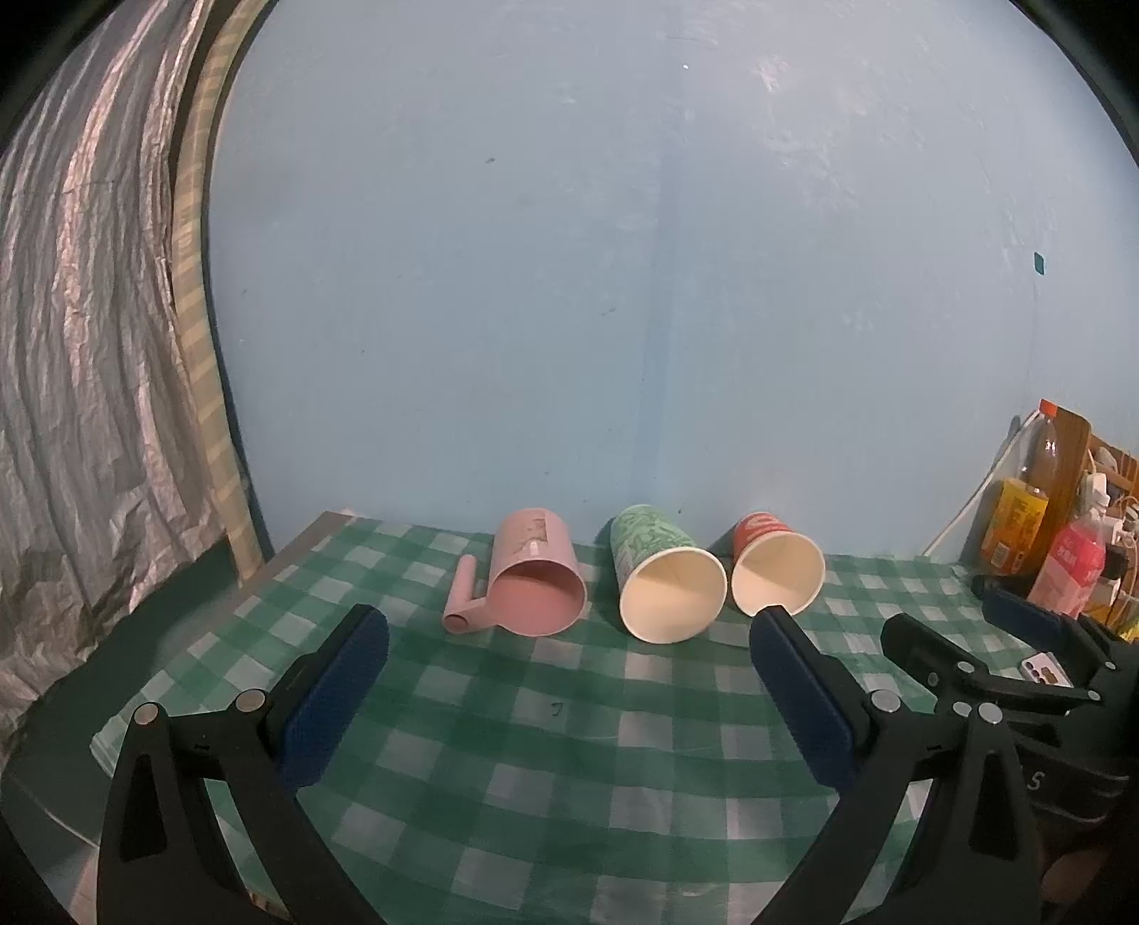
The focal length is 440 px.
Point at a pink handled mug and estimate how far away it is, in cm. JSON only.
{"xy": [535, 589], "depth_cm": 35.9}
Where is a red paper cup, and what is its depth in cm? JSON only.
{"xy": [781, 566], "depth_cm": 39.3}
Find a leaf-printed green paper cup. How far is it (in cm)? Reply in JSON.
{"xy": [674, 585], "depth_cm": 37.3}
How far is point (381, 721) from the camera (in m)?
0.23
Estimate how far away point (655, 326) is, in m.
0.39
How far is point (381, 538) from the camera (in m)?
0.43
